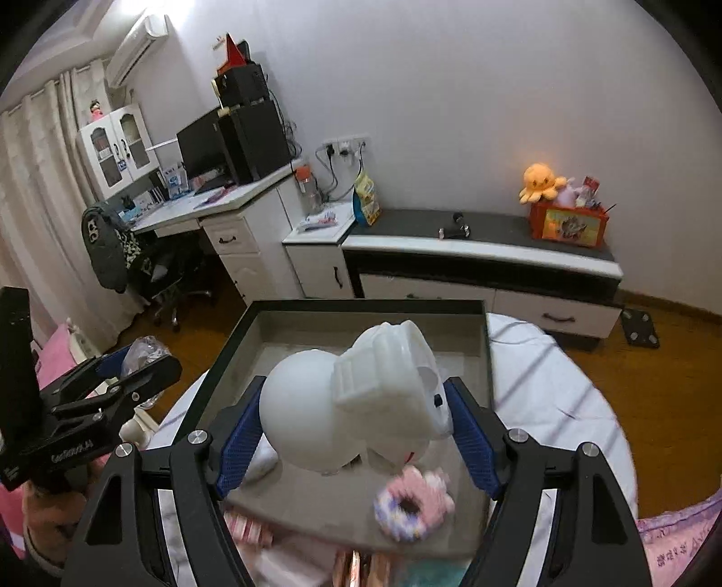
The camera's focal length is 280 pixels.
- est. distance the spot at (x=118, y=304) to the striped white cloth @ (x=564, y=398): 2785 millimetres
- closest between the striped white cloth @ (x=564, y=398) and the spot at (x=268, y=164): the striped white cloth @ (x=564, y=398)
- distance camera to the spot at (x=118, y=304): 1783 millimetres
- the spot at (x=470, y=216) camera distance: 1127 millimetres
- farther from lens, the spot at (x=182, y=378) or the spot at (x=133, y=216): the spot at (x=133, y=216)
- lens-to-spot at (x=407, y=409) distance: 75 millimetres
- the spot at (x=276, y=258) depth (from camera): 1235 millimetres
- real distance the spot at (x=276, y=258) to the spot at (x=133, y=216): 1557 millimetres
